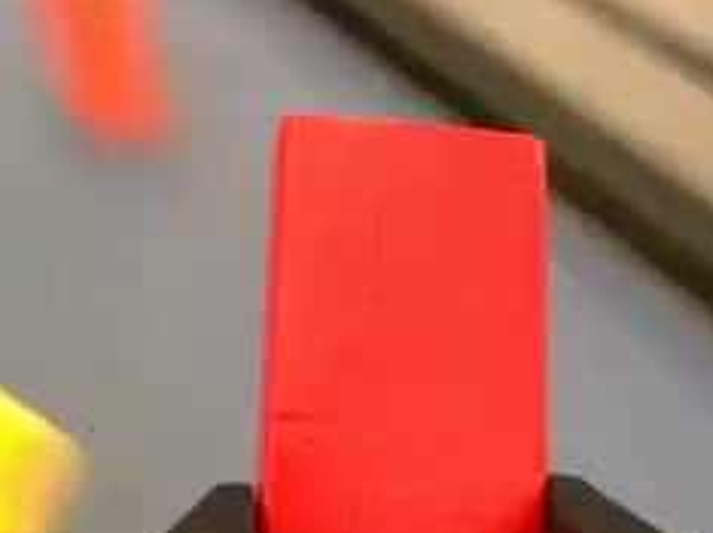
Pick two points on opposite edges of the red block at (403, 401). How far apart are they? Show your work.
Real size ~ 2.9 cm
Opposite edges: (267, 399), (544, 404)
Apparent size = sqrt((544 - 267)**2 + (404 - 399)**2) = 277 px
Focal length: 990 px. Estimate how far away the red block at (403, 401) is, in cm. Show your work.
Distance from the camera = focal length * real size / apparent size = 990 * 2.9 / 277 = 10.4 cm
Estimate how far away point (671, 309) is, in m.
0.269
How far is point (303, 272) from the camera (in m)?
0.103
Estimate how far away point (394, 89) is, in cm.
32.8
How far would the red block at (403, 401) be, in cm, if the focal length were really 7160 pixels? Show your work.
Distance from the camera = focal length * real size / apparent size = 7160 * 2.9 / 277 = 75.0 cm
